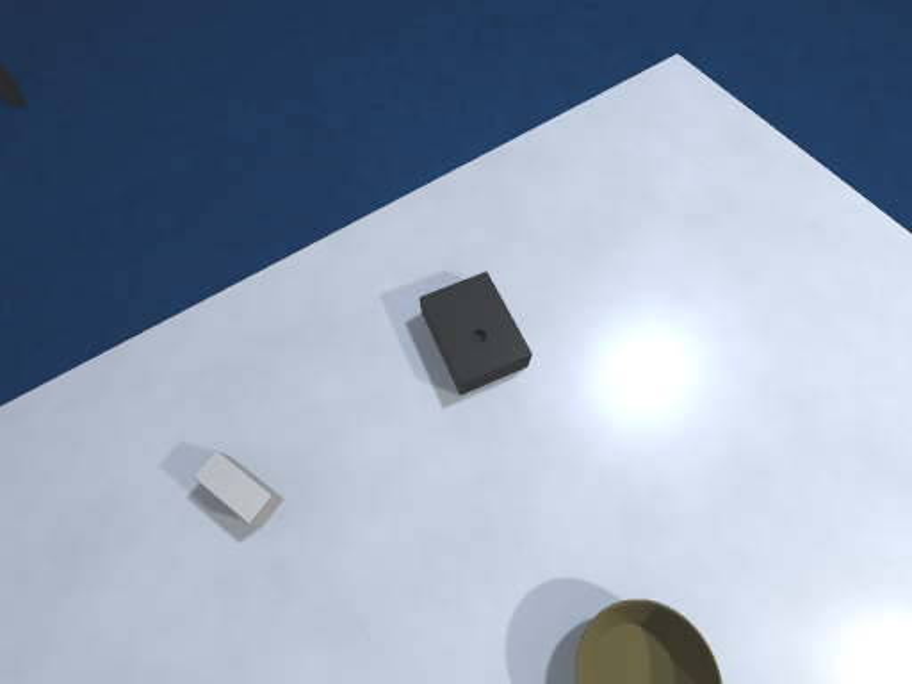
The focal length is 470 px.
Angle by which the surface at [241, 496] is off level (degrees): 0
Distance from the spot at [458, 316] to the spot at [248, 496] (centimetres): 19.5
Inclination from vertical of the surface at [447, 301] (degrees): 90
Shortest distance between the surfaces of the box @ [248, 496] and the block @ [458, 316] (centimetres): 14.9
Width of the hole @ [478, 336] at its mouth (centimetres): 1.2
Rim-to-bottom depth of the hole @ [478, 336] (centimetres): 0.5
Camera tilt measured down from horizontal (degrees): 66
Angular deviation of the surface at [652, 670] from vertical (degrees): 90
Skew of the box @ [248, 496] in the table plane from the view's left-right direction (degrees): 35
